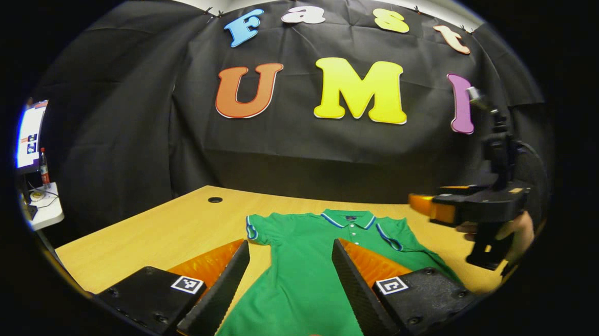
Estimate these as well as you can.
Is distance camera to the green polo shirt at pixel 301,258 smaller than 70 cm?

yes

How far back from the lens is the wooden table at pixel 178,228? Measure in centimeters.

31.0 cm

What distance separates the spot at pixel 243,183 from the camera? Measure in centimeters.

61.9 cm

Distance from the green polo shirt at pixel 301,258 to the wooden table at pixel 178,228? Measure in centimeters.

31.7 cm

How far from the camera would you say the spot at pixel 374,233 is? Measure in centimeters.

34.9 cm

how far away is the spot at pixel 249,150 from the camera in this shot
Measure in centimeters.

59.0 cm

